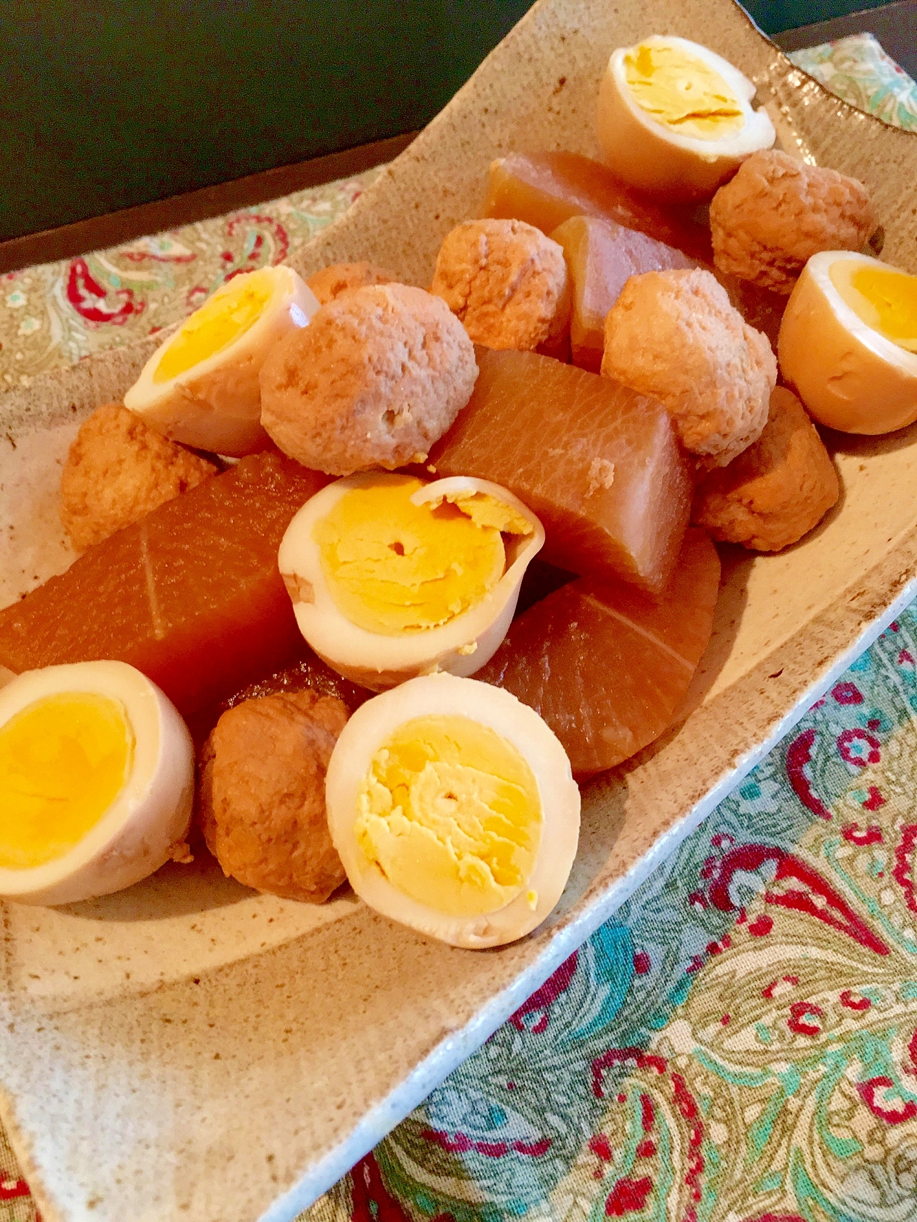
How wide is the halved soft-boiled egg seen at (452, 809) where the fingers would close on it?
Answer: about 4.3 cm
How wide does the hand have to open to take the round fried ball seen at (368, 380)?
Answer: about 3.7 cm
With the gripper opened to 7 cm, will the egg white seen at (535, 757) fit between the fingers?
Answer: yep
